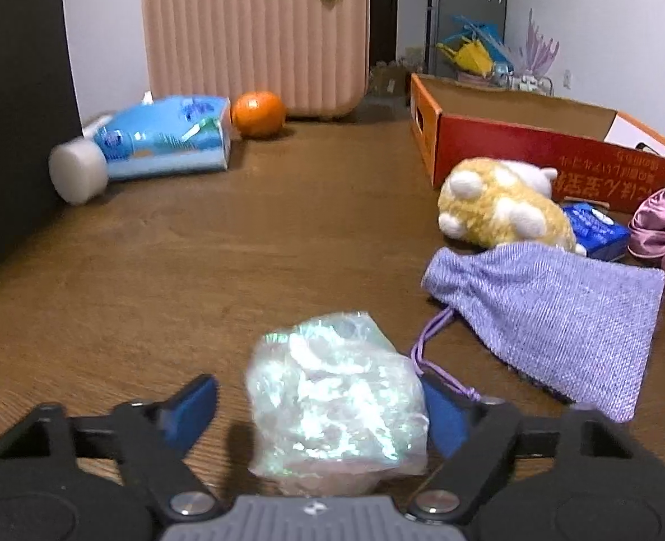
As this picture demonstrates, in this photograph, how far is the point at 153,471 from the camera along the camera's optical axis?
0.216ft

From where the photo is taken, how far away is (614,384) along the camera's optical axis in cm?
15.8

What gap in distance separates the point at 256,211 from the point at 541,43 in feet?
7.54

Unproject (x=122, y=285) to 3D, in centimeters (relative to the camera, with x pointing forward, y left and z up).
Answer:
(24.9, 13.6, -0.9)

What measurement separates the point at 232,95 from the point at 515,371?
49.0 centimetres

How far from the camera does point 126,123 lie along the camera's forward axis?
36.9 centimetres

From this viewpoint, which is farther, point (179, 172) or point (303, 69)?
point (303, 69)

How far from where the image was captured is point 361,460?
0.11m

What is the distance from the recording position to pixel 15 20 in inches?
9.31

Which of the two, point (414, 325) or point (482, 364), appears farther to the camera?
point (414, 325)

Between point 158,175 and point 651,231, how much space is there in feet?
1.51

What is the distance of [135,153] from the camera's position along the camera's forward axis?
0.36m

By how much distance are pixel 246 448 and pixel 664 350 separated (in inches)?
9.91

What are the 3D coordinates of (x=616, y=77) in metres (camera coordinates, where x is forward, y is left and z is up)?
(1.171, -1.061, 0.717)

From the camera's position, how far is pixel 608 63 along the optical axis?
47.67 inches

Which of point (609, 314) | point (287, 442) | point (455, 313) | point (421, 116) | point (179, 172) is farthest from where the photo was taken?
point (421, 116)

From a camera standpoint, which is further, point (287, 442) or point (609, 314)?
point (609, 314)

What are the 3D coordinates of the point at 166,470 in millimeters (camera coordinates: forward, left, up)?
(67, 30, -37)

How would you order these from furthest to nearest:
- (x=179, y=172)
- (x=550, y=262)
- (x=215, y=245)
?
(x=179, y=172), (x=215, y=245), (x=550, y=262)

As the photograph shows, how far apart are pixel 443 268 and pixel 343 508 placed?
0.18 meters

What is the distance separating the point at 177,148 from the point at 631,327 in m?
0.39

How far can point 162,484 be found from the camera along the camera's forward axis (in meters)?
0.06

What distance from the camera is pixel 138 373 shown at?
0.19m
